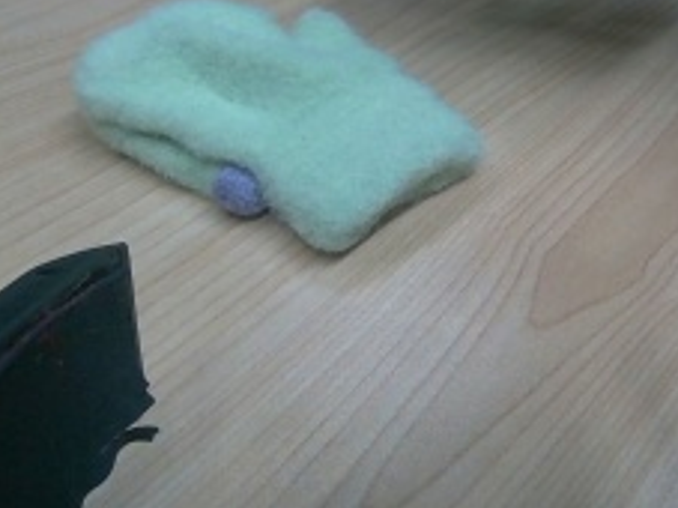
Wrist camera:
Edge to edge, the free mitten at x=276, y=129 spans 10.8cm.
